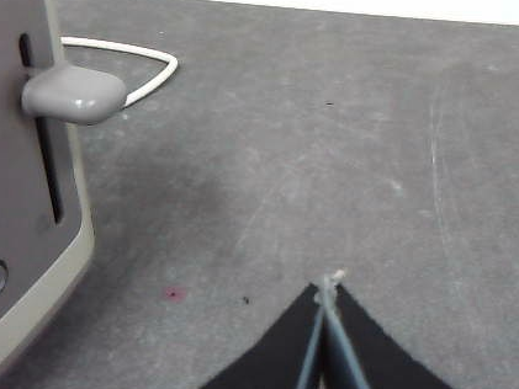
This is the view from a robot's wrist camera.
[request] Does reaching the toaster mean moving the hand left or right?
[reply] left
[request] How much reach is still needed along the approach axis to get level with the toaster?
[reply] 6.9 centimetres
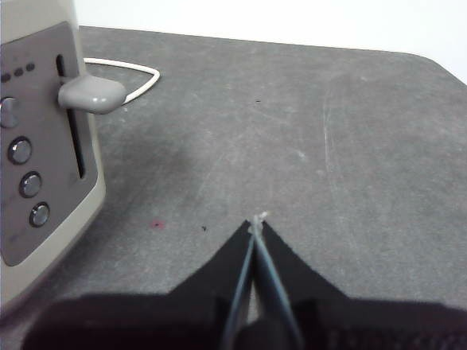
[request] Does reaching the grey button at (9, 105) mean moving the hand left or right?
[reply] left
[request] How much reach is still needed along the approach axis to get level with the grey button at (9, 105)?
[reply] 4.7 centimetres
